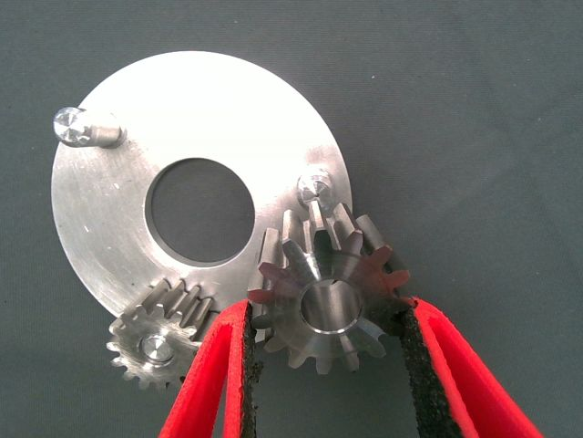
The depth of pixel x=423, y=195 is 166 millimetres.
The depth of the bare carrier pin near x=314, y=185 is 157 millimetres.
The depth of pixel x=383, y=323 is 88 millimetres.
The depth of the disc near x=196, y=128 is 156 millimetres.
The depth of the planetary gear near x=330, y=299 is 92 millimetres.
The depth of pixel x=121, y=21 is 153 millimetres.
